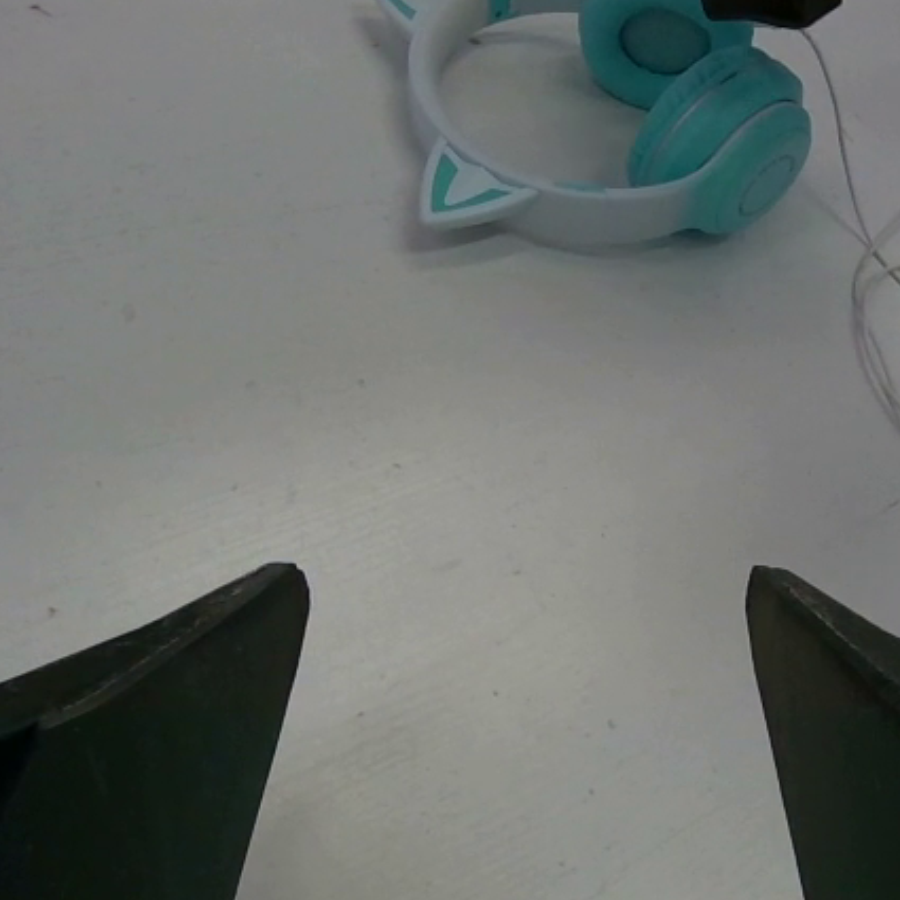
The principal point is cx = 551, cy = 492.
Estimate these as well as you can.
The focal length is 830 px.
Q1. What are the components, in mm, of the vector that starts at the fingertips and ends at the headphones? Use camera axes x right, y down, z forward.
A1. (81, -173, 213)

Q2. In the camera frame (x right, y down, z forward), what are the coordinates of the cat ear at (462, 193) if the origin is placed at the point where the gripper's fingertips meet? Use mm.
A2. (-33, -144, 204)

